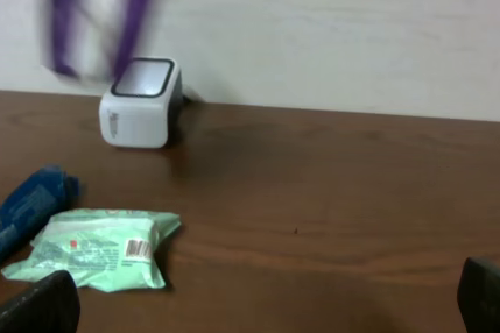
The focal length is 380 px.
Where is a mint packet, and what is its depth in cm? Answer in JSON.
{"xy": [98, 243], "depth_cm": 30.0}
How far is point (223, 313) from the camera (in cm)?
28.6
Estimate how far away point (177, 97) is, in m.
0.54
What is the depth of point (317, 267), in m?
0.33
